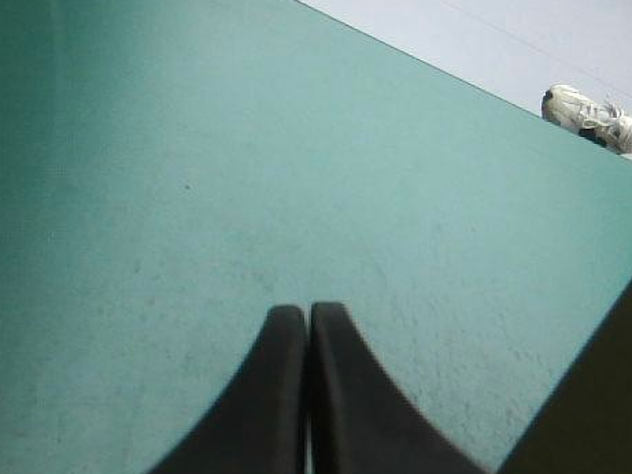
Give the depth of the spot at pixel 502,447 relative to the camera. 443 mm.
Which is closer: the spot at pixel 48,202, the spot at pixel 368,280? The spot at pixel 48,202.
closest to cam between the spot at pixel 29,152 and the spot at pixel 414,136? The spot at pixel 29,152.
How far does the spot at pixel 70,466 lie from the point of view of this shot? 317 mm.
Is the spot at pixel 18,128 less than 300 mm away from where the picture was taken? True or false? False.
If you stretched a string from the spot at pixel 29,152 straight to the spot at pixel 70,466, how long would it be? 176 mm.
